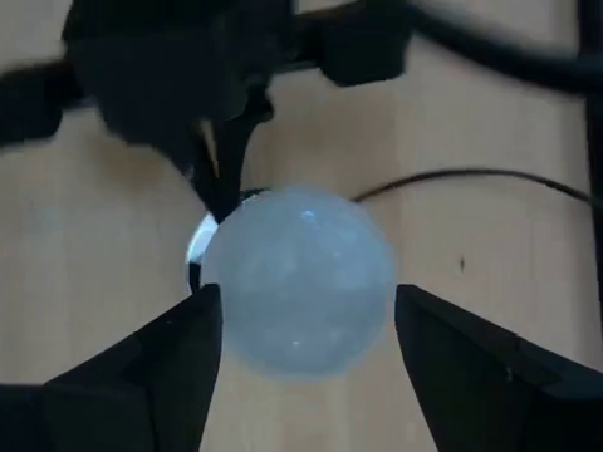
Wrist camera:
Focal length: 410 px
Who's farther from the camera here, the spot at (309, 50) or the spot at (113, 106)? spot at (309, 50)
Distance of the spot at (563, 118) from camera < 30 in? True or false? true
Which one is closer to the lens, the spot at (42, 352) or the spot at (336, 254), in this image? spot at (336, 254)
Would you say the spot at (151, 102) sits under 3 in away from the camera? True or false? false
